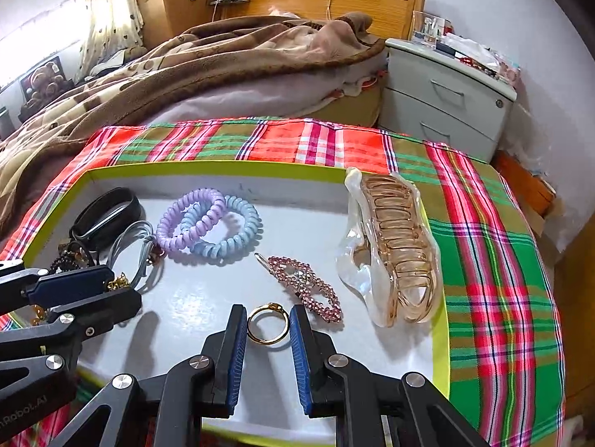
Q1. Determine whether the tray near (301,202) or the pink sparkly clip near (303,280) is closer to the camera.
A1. The pink sparkly clip.

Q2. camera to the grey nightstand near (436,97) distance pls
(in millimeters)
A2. 493 millimeters.

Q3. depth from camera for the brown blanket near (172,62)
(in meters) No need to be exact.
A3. 0.71 meters.

